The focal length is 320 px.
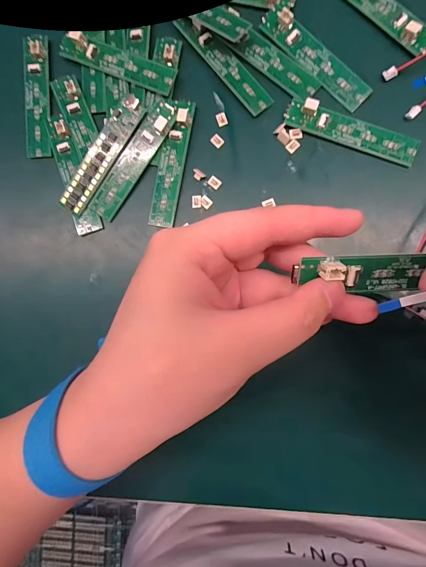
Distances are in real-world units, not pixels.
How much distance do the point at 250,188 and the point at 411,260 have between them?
0.109m

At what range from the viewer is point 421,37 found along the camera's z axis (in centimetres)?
20.0

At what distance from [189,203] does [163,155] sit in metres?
0.035

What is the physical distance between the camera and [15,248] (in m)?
0.231

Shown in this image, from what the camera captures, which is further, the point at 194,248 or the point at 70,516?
the point at 70,516

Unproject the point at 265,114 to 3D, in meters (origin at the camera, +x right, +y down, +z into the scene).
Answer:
(0.034, -0.111, 0.212)

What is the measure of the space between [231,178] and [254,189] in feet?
0.055

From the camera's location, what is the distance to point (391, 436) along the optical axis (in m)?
0.207

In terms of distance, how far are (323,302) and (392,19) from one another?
0.201 m

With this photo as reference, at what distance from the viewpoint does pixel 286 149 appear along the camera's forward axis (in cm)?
21.0

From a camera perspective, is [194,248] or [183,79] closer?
[194,248]

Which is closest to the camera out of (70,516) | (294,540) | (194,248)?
(194,248)

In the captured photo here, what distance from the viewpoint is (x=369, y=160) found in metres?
0.203

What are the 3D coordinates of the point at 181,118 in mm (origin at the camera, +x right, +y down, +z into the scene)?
(-20, -105, 205)

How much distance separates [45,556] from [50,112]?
0.706 m

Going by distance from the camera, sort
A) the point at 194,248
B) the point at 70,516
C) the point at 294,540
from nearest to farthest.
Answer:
the point at 194,248 → the point at 294,540 → the point at 70,516

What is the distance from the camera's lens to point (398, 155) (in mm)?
202

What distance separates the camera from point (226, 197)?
212 millimetres

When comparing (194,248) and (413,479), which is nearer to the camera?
(194,248)

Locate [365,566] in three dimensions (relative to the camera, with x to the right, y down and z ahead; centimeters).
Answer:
(8.2, 15.3, 17.4)

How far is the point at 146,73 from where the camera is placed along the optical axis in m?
0.211

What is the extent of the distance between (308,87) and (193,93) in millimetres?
75

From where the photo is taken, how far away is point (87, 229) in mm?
220
